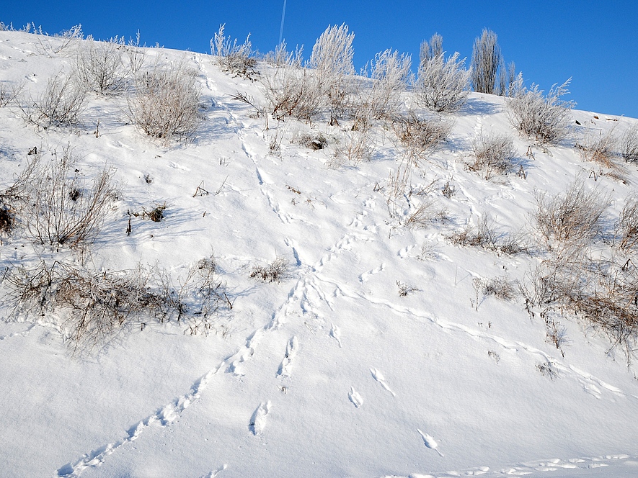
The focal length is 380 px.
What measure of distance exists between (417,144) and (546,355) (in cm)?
389

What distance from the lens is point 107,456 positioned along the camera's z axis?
6.39 ft

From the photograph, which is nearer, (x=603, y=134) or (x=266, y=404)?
(x=266, y=404)

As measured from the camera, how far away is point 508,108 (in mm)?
8437

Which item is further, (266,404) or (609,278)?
(609,278)

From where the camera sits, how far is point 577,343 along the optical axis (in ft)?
11.0

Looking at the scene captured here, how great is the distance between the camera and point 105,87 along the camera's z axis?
227 inches

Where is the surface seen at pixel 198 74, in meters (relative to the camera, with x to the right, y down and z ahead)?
(-2.37, -3.24, 7.32)

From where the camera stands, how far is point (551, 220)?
4.67 meters

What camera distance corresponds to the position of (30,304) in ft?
8.76

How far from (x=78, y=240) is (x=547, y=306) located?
4344 millimetres

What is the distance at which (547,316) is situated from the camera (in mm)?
3573

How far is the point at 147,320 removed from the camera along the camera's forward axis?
9.30 ft

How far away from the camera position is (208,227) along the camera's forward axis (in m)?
3.78

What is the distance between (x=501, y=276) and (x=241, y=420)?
2.97 m

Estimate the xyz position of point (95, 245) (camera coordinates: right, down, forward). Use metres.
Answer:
(-1.98, 0.05, 3.27)

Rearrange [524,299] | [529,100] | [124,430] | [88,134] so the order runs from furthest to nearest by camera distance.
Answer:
[529,100]
[88,134]
[524,299]
[124,430]

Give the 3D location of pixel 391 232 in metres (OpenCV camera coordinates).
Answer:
(0.83, -0.07, 4.35)

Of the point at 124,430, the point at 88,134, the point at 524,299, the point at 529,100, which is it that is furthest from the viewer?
the point at 529,100

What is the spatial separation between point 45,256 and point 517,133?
8033mm

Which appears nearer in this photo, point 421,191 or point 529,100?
point 421,191

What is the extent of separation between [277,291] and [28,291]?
1.88 meters

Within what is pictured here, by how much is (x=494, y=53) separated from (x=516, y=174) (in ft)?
28.9
